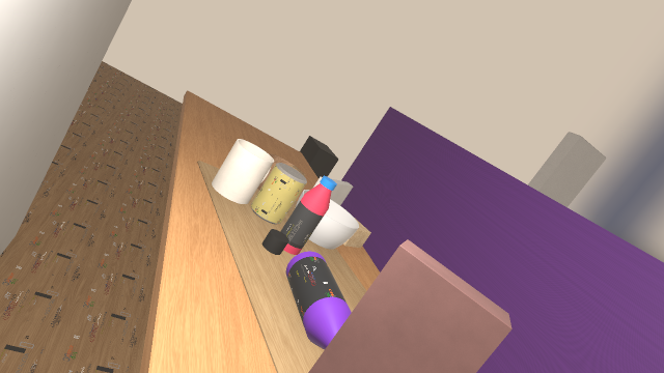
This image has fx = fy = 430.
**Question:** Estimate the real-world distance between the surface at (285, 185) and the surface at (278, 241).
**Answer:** about 14.1 centimeters

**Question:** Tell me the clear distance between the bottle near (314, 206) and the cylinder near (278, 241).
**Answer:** about 0.9 centimeters

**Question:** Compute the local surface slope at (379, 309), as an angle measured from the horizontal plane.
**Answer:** about 90°

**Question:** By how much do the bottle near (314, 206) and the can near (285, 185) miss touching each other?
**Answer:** about 4.8 centimeters

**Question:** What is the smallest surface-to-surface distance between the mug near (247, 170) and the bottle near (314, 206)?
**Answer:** about 11.1 centimeters

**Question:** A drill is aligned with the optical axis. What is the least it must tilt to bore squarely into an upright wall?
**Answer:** about 11°

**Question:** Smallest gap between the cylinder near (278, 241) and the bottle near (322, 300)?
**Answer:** about 7.8 centimeters

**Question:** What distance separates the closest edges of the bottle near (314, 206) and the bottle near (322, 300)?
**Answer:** about 10.7 centimeters

